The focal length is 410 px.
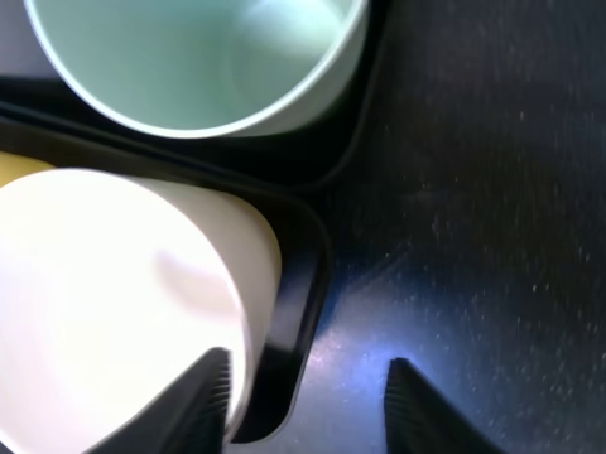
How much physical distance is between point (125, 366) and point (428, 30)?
0.149 meters

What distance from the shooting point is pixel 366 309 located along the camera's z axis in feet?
0.539

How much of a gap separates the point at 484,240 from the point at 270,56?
11.0 centimetres

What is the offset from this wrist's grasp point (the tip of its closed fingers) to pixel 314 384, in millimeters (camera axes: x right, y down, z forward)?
(4, 30, 74)

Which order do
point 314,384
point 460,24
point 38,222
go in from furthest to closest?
point 314,384, point 460,24, point 38,222

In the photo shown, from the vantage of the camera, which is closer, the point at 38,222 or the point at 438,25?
the point at 38,222

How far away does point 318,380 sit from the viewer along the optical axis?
17.0 centimetres

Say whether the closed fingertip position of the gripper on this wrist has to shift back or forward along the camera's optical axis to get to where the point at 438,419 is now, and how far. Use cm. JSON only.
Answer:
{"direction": "back", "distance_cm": 2.5}

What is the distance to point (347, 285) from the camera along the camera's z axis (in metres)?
0.164

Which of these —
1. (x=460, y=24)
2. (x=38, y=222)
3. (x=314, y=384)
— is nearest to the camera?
(x=38, y=222)

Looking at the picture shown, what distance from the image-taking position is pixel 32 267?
103mm

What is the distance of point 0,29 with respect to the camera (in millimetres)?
187

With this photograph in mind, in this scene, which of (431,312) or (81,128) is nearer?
(431,312)

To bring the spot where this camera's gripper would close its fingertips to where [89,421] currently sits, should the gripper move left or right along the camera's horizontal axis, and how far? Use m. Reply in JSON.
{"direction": "left", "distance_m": 0.053}

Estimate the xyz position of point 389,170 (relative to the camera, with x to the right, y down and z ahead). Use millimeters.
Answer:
(33, -21, 157)

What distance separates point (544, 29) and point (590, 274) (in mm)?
89

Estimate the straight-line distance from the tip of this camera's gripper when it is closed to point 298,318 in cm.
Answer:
7.2

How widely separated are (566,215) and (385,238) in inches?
2.58

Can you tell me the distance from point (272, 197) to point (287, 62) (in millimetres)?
54

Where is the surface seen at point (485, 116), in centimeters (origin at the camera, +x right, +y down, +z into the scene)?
(6.7, -4.0, 15.0)

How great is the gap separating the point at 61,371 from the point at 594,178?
0.179 meters

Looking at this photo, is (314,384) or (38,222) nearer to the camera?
(38,222)

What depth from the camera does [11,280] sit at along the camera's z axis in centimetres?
10.0

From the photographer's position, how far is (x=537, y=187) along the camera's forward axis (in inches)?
5.91

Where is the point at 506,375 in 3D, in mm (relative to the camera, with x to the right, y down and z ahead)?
(79, 57, 157)

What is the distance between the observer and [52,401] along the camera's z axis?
0.324 feet

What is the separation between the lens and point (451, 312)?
15.9 centimetres
